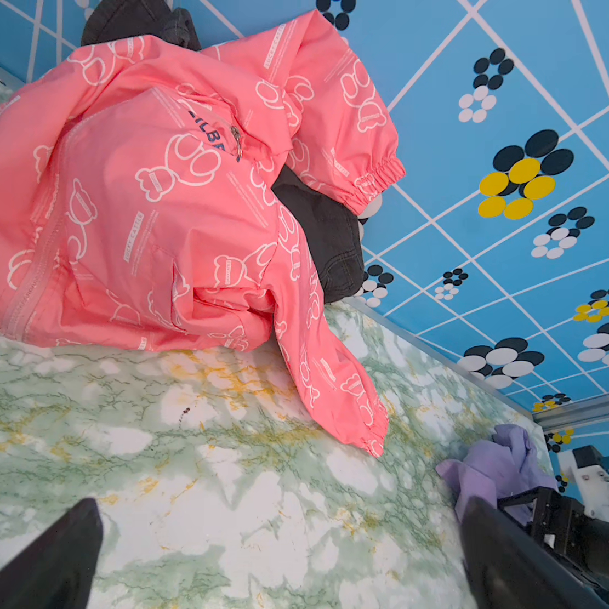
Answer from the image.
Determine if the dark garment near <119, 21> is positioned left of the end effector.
Yes

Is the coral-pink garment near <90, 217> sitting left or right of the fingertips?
Left

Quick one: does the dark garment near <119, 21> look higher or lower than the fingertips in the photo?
Higher

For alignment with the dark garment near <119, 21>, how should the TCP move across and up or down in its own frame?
Left by 153 mm, then up by 162 mm

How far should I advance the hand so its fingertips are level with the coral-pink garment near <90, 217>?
Approx. 240 mm

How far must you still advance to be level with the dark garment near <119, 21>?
Approx. 387 mm

